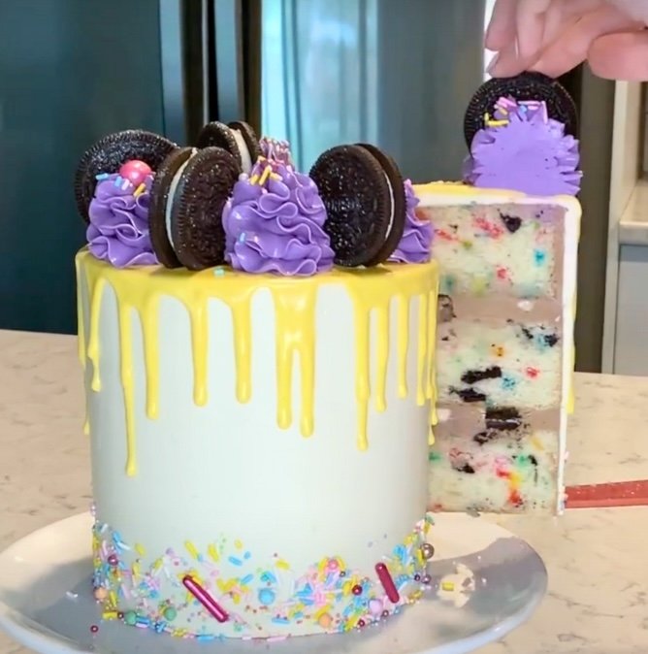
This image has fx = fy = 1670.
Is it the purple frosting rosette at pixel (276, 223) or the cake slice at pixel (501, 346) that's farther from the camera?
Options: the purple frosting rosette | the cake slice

the cake slice

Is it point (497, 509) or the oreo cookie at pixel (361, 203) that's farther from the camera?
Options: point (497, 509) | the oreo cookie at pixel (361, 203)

point (497, 509)

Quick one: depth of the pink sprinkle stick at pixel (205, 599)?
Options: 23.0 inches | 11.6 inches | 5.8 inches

23.0 inches

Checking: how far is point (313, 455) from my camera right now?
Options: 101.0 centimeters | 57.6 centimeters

57.6 centimeters

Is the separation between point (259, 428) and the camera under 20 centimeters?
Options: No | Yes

No

